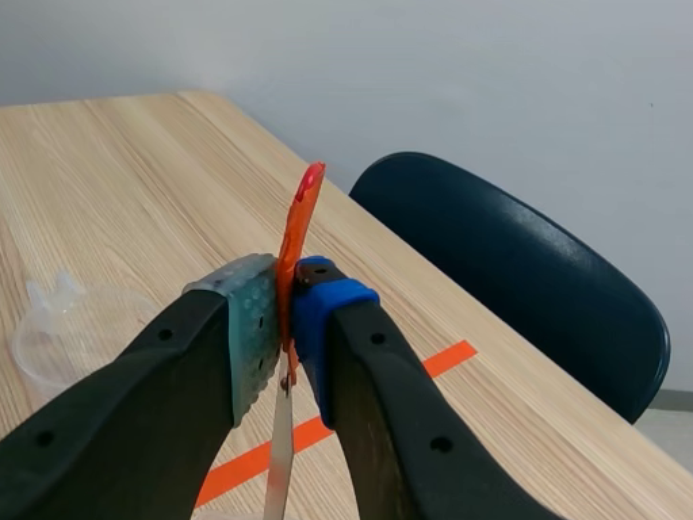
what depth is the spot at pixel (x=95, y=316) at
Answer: About 0.397 metres
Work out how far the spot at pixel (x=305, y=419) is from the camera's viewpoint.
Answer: About 0.426 metres
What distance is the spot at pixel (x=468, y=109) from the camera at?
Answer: About 0.938 metres
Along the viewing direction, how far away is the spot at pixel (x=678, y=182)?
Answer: About 1.032 metres
